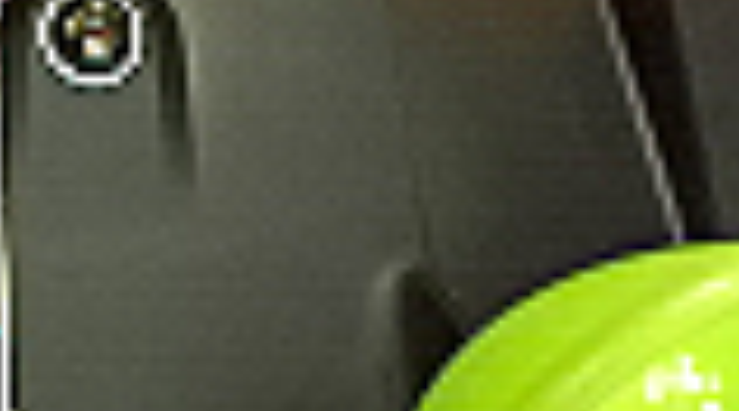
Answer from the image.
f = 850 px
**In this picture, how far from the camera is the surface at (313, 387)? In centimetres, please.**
About 42.5 centimetres from the camera.

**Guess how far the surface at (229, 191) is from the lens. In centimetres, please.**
That's 44.1 centimetres.

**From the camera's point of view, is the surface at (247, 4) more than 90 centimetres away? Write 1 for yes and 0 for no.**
0

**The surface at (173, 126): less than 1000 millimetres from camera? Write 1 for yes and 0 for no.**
1

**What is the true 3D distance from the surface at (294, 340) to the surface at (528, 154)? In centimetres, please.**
Best guess: 21.0 centimetres.

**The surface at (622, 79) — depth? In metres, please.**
I'd say 0.600 metres.

